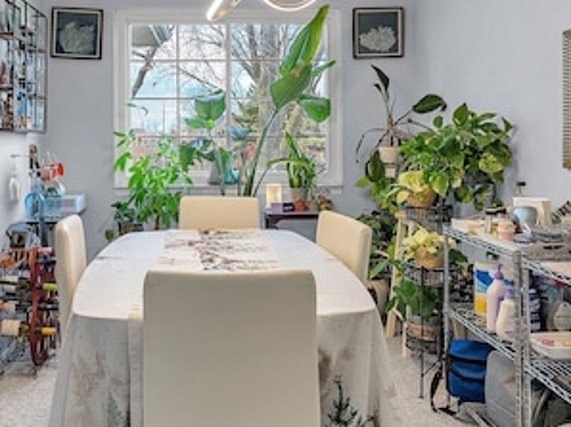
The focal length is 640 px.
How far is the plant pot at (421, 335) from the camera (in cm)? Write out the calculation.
Edges: (403, 332), (443, 332)
Physical size ≈ 20.5 cm
Size in the image = 443 − 403 = 40 px
Depth = focal length × physical size / size in the image = 640 × 20.5 / 40 = 328.0 cm
